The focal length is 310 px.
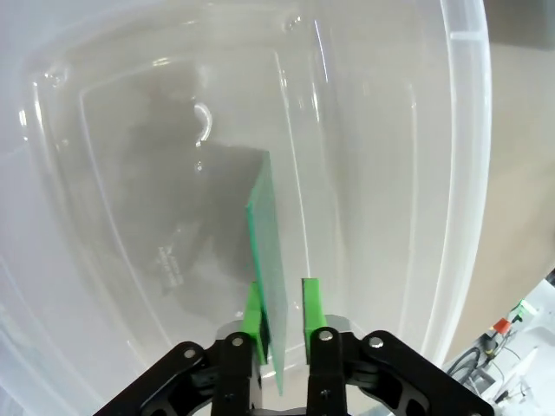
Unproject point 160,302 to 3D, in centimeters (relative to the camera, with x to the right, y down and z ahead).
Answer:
(-7.9, 6.1, 19.8)

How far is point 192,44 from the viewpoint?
14.8cm

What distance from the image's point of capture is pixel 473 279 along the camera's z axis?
0.335 m

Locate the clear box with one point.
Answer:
[468,173]

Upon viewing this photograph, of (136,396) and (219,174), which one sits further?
(219,174)

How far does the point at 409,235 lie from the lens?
0.257m

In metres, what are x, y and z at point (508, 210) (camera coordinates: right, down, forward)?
(0.285, -0.003, 0.314)

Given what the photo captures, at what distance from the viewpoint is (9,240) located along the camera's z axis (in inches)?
5.71

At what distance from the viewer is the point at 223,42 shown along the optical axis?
0.153 meters

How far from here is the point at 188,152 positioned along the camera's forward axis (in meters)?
0.170

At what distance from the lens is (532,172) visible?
313 mm

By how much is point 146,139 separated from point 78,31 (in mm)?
75

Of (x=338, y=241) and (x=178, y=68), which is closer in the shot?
(x=178, y=68)

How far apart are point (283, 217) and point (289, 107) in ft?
0.231

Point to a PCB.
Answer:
(267, 243)

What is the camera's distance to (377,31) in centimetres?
17.9

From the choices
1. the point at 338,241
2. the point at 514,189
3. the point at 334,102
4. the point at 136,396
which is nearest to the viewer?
the point at 136,396

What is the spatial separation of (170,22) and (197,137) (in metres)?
0.067

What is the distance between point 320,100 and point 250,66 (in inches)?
1.93
